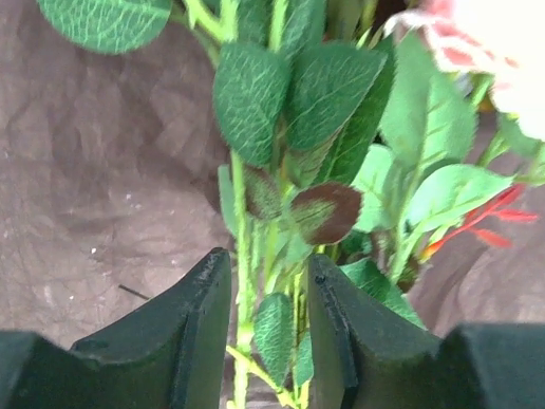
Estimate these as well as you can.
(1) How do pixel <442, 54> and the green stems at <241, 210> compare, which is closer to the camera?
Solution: pixel <442, 54>
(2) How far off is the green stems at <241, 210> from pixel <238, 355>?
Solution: 6.8 centimetres
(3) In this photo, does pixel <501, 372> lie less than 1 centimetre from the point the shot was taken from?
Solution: no
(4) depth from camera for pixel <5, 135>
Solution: 14.8 centimetres
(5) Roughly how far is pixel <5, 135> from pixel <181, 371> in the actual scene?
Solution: 11.9 centimetres
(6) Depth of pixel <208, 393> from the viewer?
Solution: 9.2 centimetres
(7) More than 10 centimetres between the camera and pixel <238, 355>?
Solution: yes
